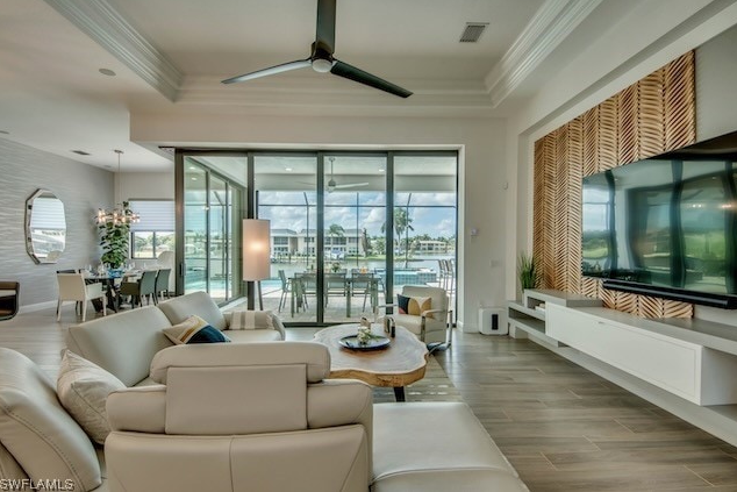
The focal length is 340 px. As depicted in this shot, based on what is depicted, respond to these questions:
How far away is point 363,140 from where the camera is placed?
5014 millimetres

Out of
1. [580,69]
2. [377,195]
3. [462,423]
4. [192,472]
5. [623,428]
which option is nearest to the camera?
[192,472]

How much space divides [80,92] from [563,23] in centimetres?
553

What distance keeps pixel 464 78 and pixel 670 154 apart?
109 inches

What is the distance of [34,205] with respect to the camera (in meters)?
6.86

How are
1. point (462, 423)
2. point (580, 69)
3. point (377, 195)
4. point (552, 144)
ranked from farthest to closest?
point (377, 195)
point (552, 144)
point (580, 69)
point (462, 423)

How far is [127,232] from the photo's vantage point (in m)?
8.45

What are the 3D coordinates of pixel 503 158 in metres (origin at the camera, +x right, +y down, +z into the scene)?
(2.06, -1.32, 5.14)

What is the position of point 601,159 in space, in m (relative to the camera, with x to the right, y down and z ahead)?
(2.42, -0.89, 3.51)

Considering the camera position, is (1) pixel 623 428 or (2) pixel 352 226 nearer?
(1) pixel 623 428

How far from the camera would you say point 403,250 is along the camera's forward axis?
18.3ft

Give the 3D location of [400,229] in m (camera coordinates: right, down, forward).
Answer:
(0.53, -0.27, 5.55)

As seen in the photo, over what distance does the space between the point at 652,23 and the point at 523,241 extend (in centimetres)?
278

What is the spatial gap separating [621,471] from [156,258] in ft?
32.9

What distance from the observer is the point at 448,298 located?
14.0ft

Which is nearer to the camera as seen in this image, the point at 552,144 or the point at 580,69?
the point at 580,69

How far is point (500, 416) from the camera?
2.65 metres

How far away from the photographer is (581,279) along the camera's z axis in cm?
380

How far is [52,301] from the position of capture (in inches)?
284

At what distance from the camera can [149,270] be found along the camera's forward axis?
21.6 ft

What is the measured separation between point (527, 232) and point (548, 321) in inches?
63.4

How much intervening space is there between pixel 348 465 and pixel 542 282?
4.20 m

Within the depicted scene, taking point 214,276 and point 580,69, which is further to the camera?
point 214,276
